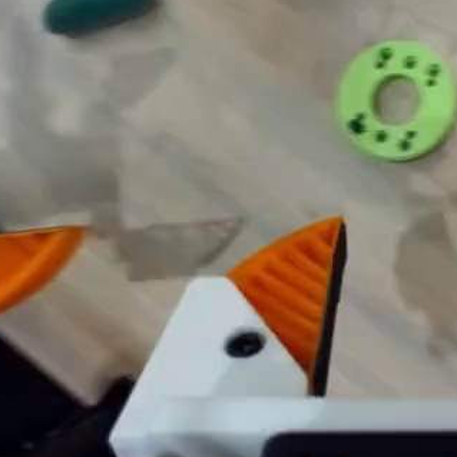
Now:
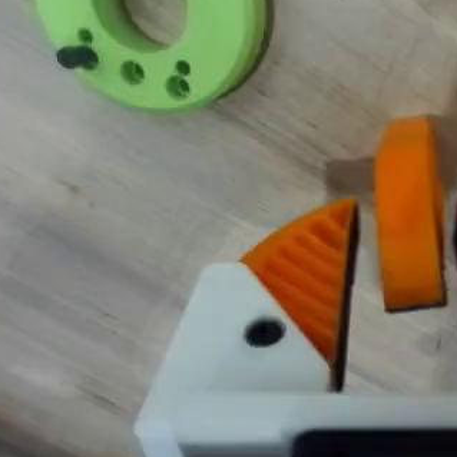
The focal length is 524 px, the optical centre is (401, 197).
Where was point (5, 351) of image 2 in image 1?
hidden
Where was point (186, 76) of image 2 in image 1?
[411, 139]
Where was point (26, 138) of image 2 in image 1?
[293, 180]
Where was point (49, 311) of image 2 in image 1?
hidden
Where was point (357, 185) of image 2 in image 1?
out of view
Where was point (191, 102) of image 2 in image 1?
[409, 153]
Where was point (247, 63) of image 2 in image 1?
[443, 135]
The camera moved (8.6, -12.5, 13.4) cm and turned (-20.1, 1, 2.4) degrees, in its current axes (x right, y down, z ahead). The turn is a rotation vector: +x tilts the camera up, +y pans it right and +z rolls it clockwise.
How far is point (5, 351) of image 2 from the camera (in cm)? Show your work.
Match in image 1: hidden, so can't triangulate
Depth ≈ 30.8 cm
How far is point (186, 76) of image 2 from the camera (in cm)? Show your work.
Match in image 1: (411, 139)
Lens distortion: small
Corrected for the turn = (411, 139) rotated by (20.1, -1, -2.4) degrees = (395, -63)
Disparity in x = 395 − 186 = 209 px
Pixels from centre = 395 − 401 = -6 px
Depth = (focal length × move right − pixels from centre × move ahead) ÷ disparity = (524 × 8.6 − (-6) × 13.4) ÷ 209 = (4506.4 − (-80.4)) ÷ 209 = 4586.8 ÷ 209 = 21.9 cm
